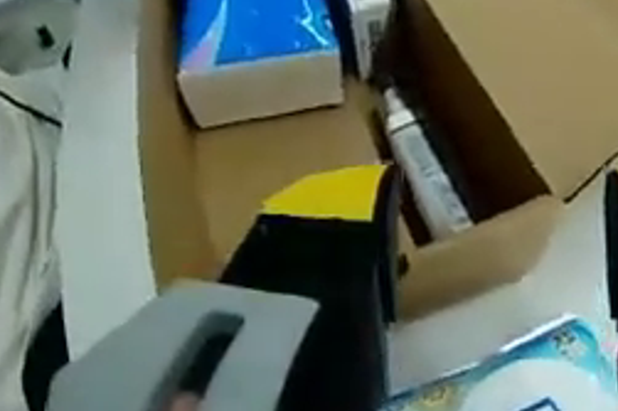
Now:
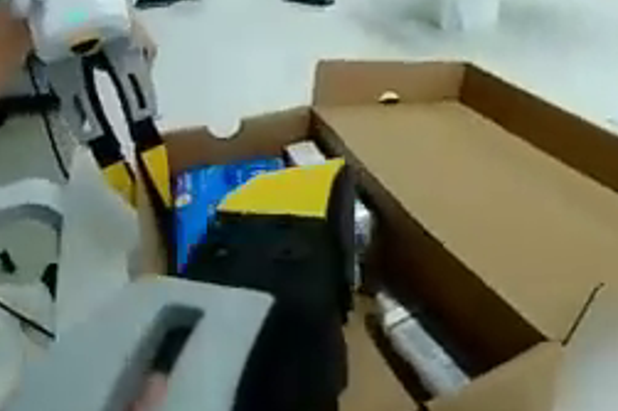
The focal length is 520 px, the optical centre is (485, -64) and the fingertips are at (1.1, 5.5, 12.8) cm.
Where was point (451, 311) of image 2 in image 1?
[459, 123]
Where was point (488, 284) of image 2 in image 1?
[501, 111]
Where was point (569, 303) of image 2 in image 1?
[580, 169]
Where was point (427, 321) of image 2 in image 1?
[431, 130]
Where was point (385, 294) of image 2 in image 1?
[393, 92]
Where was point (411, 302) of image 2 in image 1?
[418, 107]
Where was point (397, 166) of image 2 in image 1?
out of view
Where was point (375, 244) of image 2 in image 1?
[391, 34]
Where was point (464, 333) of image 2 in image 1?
[468, 154]
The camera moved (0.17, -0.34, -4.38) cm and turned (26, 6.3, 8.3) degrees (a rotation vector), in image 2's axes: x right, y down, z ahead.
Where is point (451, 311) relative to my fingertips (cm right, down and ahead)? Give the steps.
Same point in image 1: (459, 123)
Lens distortion: too large to triangulate
Depth by eye ≈ 22.3 cm
Right of the camera ≈ -1.8 cm
Down from the camera ≈ 19.9 cm
Offset = (right, down, depth) − fingertips = (-1.8, 19.9, 22.3) − (1.1, 5.5, 12.8) = (-2.9, 14.4, 9.5) cm
Would the fingertips close on that exact spot? no
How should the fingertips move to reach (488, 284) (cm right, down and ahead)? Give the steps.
Same point in image 1: (501, 111)
Lens distortion: too large to triangulate
Depth by eye ≈ 20.1 cm
Right of the camera ≈ 0.1 cm
Down from the camera ≈ 16.1 cm
Offset = (right, down, depth) − fingertips = (0.1, 16.1, 20.1) − (1.1, 5.5, 12.8) = (-1.0, 10.6, 7.3) cm
Would the fingertips close on that exact spot? no
